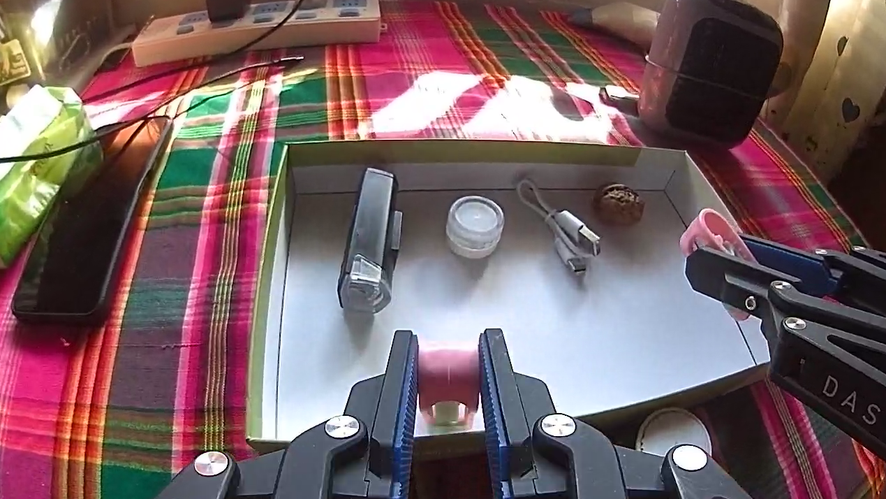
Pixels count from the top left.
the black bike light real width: 23 mm
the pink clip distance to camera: 108 mm
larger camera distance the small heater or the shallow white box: the small heater
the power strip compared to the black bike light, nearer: the black bike light
